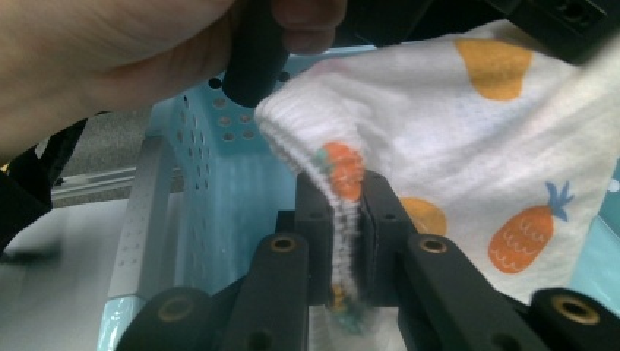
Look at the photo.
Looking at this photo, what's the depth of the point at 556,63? 11.1 centimetres
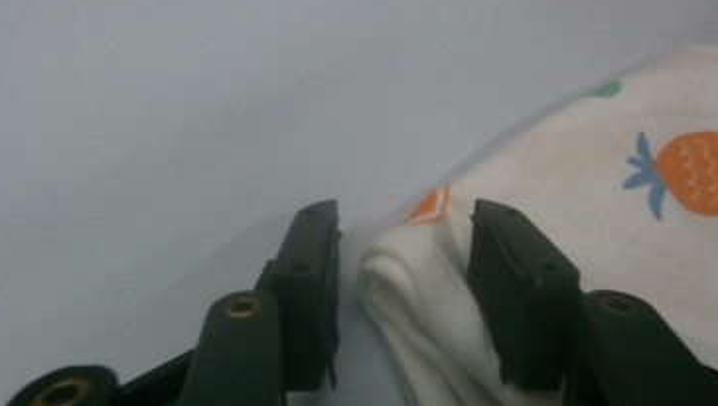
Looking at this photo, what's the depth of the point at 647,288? 9.3 centimetres
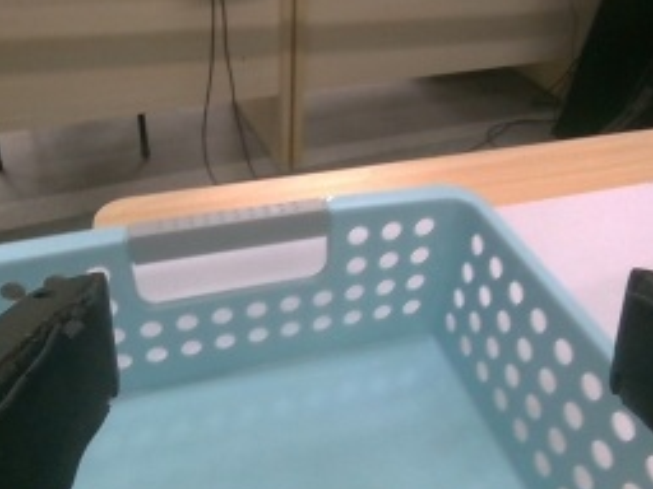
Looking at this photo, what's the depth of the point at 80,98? 124.5 centimetres
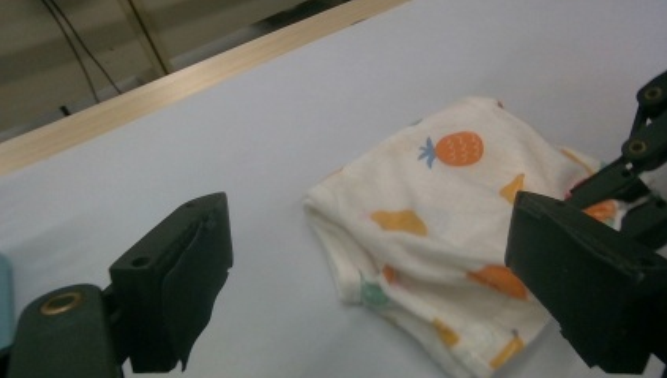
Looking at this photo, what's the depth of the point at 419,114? 26.2 centimetres
